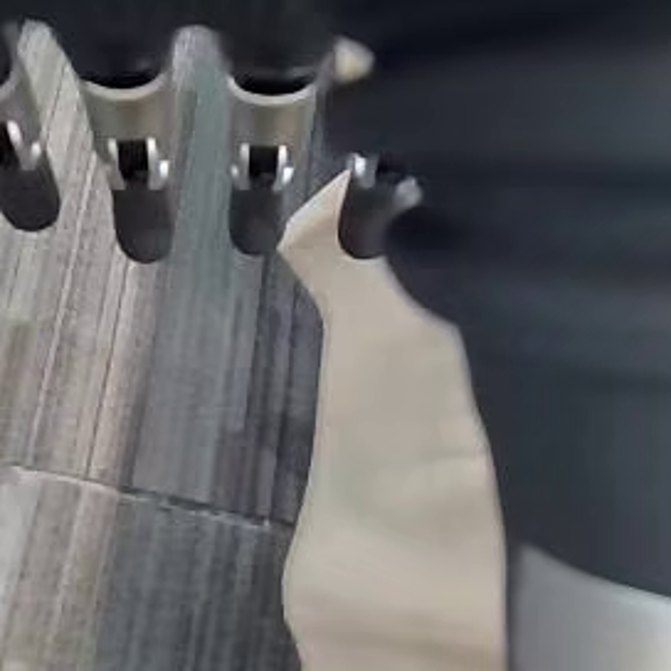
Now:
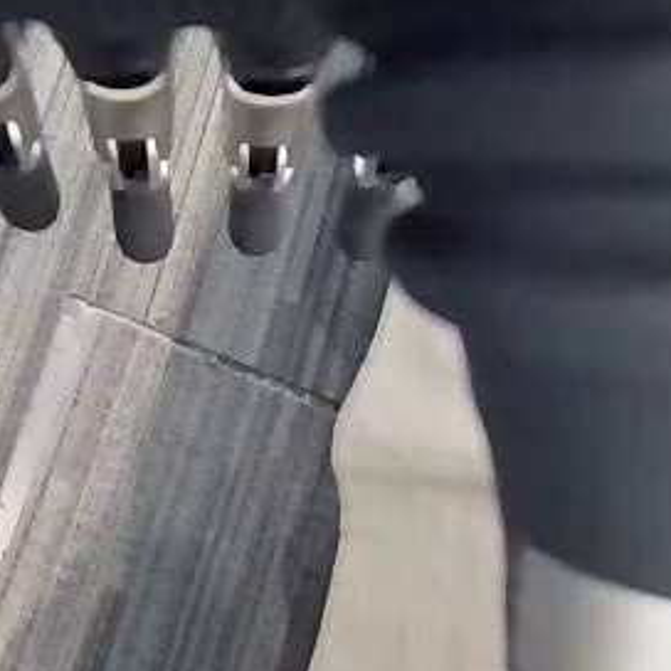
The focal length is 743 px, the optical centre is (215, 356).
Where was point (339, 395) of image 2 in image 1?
[295, 523]
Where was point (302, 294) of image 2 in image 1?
[245, 421]
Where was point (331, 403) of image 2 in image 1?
[291, 527]
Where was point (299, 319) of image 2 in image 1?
[246, 446]
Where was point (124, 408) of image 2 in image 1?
[76, 571]
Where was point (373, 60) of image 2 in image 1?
on the gripper
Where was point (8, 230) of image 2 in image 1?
out of view
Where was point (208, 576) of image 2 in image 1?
out of view
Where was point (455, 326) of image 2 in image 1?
on the gripper
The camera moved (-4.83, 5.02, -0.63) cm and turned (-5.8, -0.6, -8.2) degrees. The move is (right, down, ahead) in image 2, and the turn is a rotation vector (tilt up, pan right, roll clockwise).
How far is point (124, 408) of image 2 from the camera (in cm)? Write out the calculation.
In image 1: (76, 571)
Lens distortion: small
Without the rotation = (76, 571) rotated by (5.8, 0.6, 8.2) degrees = (64, 471)
Shift in y = 471 − 408 = 63 px
Pixels from centre = 471 − 356 = 115 px
Depth = (focal length × move down − pixels from centre × move ahead) / shift = (743 × 5.02 − 115 × (-0.63)) / 63 = (3729.86 − (-72.45)) / 63 = 3802.31 / 63 = 60.4 cm
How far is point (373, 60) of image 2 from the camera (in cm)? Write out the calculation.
In image 1: it moves with the camera, so can't triangulate
Depth by eye ≈ 5.9 cm
